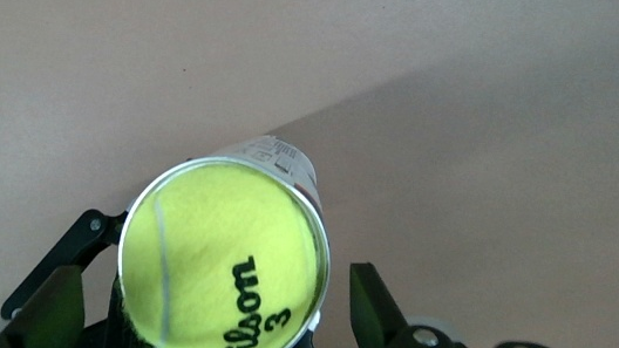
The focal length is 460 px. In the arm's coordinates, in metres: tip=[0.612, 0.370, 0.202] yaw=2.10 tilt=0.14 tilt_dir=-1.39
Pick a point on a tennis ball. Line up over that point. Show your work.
Tennis ball: at (218, 258)
Spot straight below the gripper: (216, 272)
Offset right in the picture ≈ 0.004 m
Offset up in the picture ≈ 0.013 m
Picture right, in the arm's axes = (cos(yaw), sin(yaw)) = (cos(2.10), sin(2.10)) = (-0.505, 0.863)
Picture up, in the arm's axes = (-sin(yaw), cos(yaw)) = (-0.863, -0.505)
Move = offset right · picture right + offset up · picture up = 0.004 · (-0.505, 0.863) + 0.013 · (-0.863, -0.505) = (-0.013, -0.003) m
Goal = tip + move = (0.612, 0.370) + (-0.013, -0.003) = (0.599, 0.367) m
Length of the move = √((-0.013)² + (-0.003)²) = 0.013 m
Lined up to begin with (within 0.02 m)? 0.013 < 0.02, so yes
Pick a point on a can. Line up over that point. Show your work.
Can: at (294, 181)
Spot straight below the gripper: (216, 272)
Offset right in the picture ≈ 0.028 m
Offset up in the picture ≈ 0.032 m
Picture right, in the arm's axes = (cos(yaw), sin(yaw)) = (cos(2.10), sin(2.10)) = (-0.505, 0.863)
Picture up, in the arm's axes = (-sin(yaw), cos(yaw)) = (-0.863, -0.505)
Move = offset right · picture right + offset up · picture up = 0.028 · (-0.505, 0.863) + 0.032 · (-0.863, -0.505) = (-0.042, 0.008) m
Goal = tip + move = (0.612, 0.370) + (-0.042, 0.008) = (0.570, 0.378) m
Length of the move = √((-0.042)² + 0.008²) = 0.043 m
Lined up to begin with (within 0.02 m)? 0.043 ≥ 0.02, so no
